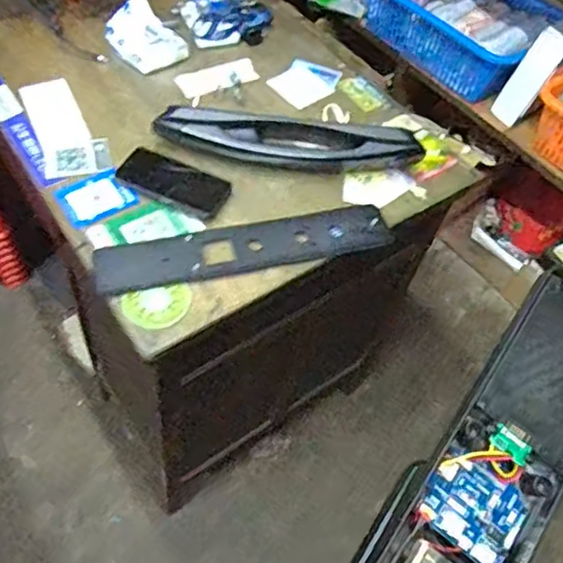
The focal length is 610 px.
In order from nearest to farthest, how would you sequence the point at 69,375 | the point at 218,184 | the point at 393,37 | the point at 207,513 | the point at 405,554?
the point at 405,554, the point at 218,184, the point at 207,513, the point at 69,375, the point at 393,37

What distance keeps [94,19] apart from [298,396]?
92.7cm

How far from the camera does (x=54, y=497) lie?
1.42 metres

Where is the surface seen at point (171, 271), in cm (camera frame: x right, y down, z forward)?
(-14.9, -1.4, 80.2)

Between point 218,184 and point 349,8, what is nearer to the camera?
point 218,184

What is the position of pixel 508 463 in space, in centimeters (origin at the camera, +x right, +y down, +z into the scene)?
(13.4, 10.7, 37.5)

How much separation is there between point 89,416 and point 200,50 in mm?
937

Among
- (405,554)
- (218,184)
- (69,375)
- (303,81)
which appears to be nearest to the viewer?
(405,554)

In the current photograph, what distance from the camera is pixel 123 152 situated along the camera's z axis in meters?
0.93

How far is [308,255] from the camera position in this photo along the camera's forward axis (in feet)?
2.76

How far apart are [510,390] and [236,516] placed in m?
1.25

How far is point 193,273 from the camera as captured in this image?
0.80 meters

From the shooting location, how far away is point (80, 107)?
965 millimetres

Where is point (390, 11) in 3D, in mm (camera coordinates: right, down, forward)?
(322, -805, 1785)

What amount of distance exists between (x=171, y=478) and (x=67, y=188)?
2.229 ft

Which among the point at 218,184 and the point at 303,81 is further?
the point at 303,81

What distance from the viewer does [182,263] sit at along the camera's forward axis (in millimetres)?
810

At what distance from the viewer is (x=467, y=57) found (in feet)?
5.40

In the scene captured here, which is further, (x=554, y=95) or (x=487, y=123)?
(x=487, y=123)

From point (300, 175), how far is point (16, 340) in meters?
1.14

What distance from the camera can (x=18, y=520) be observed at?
4.604 ft

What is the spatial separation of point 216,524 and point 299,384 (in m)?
0.41

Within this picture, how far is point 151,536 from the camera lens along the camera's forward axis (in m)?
1.43
